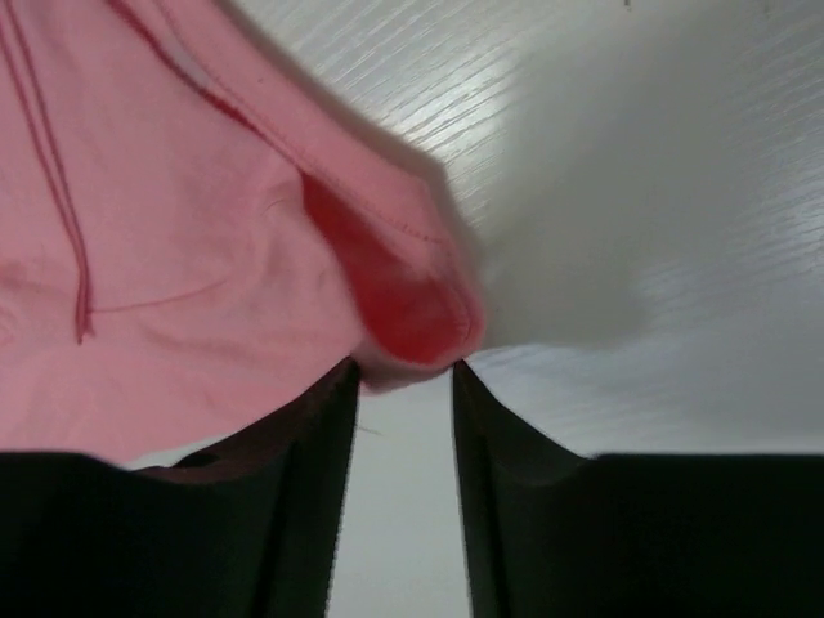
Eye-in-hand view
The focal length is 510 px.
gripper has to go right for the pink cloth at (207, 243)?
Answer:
No.
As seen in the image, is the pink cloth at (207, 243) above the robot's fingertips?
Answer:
Yes.
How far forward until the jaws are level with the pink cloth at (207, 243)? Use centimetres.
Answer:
3.9 cm more.
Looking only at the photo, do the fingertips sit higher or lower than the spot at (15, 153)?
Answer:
The fingertips are lower in the photo.
